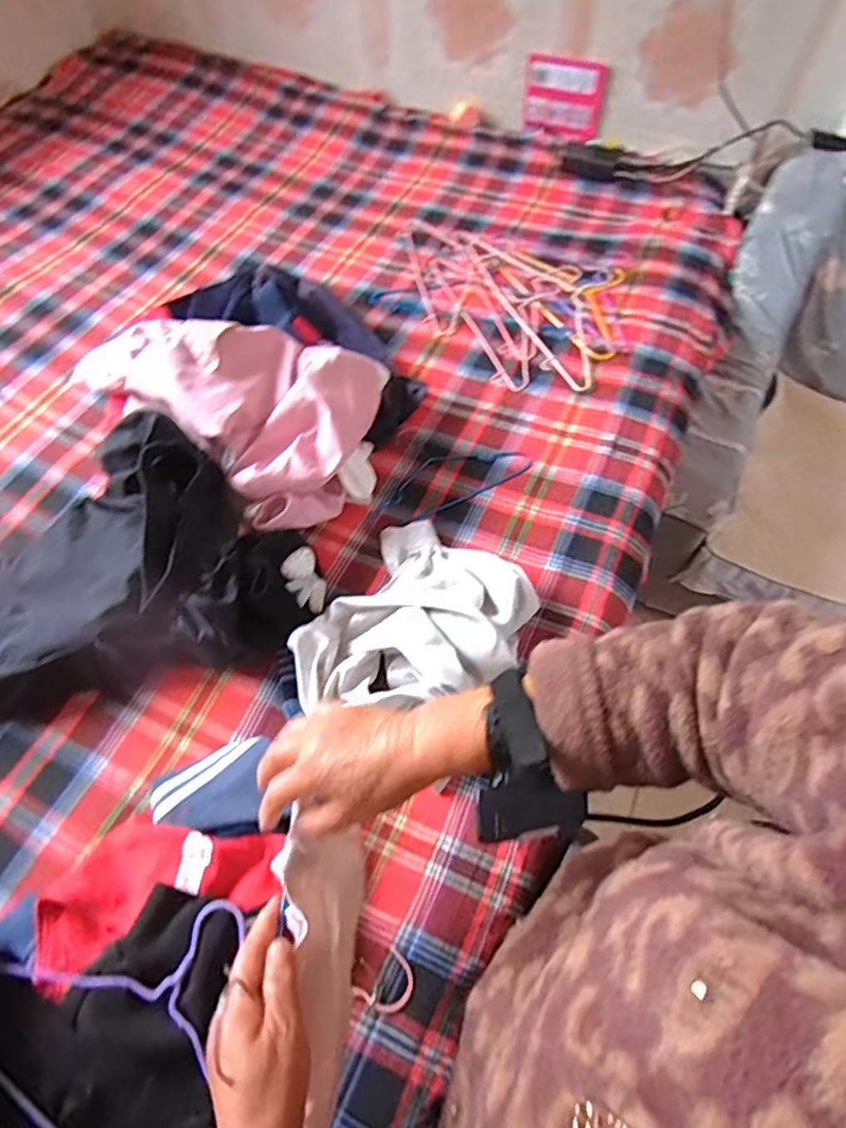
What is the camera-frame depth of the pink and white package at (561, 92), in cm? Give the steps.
Opposite edges: (524, 89), (605, 103)
Real span across the view ≈ 19.0 cm
Span in the image = sqrt((605 - 524)^2 + (103 - 89)^2) = 82 px
Focal length ≈ 610 px
Depth = focal length * real span / span in the image = 610 * 19.0 / 82 = 141.3 cm
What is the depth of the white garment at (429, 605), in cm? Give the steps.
Opposite edges: (288, 639), (519, 639)
Real span across the view ≈ 30.1 cm
Span in the image = 519 - 288 = 231 px
Depth = focal length * real span / span in the image = 610 * 30.1 / 231 = 79.5 cm
